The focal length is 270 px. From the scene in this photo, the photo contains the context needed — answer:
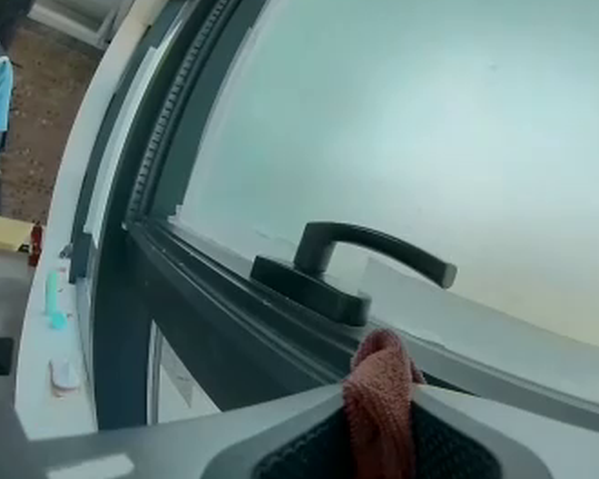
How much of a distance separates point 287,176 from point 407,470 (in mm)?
280

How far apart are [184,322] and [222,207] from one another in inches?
7.02

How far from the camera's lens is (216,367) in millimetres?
220

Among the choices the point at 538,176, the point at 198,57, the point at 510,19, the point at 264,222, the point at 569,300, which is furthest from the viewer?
the point at 198,57

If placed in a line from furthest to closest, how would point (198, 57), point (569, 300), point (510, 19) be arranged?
point (198, 57)
point (510, 19)
point (569, 300)

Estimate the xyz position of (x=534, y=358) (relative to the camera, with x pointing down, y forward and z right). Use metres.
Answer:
(0.072, 0.113, 0.134)

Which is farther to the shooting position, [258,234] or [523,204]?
[258,234]

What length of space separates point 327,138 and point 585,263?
0.805 feet

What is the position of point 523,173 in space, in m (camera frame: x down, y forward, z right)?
(-0.047, 0.136, 0.141)

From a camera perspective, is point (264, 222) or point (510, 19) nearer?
point (510, 19)

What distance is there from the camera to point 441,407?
0.223ft

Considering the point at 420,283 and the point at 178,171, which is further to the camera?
the point at 178,171

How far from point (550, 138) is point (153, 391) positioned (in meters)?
0.801

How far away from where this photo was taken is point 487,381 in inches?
4.49

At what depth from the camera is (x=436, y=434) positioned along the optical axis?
0.209ft

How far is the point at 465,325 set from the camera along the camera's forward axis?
148 mm

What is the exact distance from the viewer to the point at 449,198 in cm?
17.1

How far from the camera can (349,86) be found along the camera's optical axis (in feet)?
0.873

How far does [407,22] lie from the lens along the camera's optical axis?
0.229 meters

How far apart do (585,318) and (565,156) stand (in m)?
0.105

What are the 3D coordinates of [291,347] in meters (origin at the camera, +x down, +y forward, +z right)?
(0.063, 0.158, -0.007)

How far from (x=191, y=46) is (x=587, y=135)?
0.602 meters

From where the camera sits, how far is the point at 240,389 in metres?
0.194
